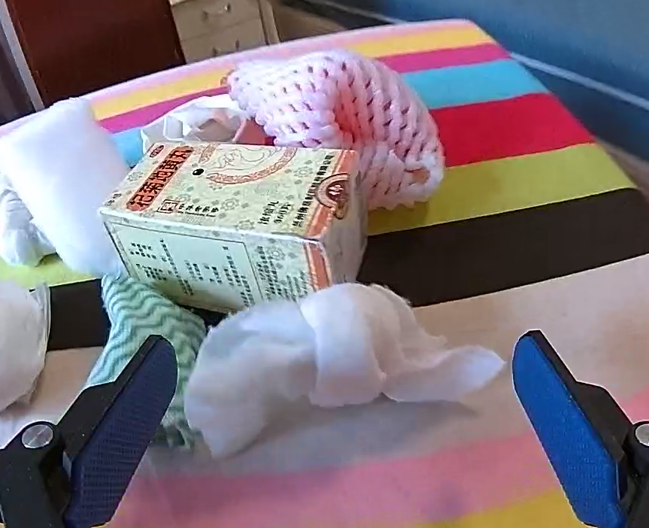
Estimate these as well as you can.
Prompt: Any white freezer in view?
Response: No.

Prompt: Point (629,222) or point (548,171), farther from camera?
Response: Point (548,171).

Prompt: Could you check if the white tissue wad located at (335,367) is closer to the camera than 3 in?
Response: No.

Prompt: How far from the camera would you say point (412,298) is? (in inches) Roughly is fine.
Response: 7 in.

